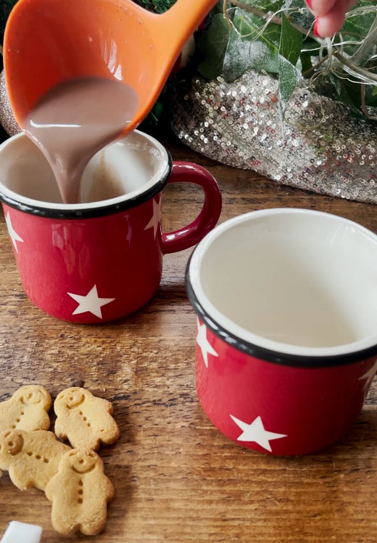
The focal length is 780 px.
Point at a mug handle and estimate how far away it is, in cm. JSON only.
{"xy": [205, 212], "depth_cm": 45.7}
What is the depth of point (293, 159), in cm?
53.9
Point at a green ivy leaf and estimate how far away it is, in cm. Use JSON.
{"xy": [289, 61], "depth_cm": 48.2}
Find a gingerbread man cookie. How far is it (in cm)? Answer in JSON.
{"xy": [80, 493], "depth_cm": 34.4}
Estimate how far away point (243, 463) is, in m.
0.364
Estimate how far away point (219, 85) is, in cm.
54.2
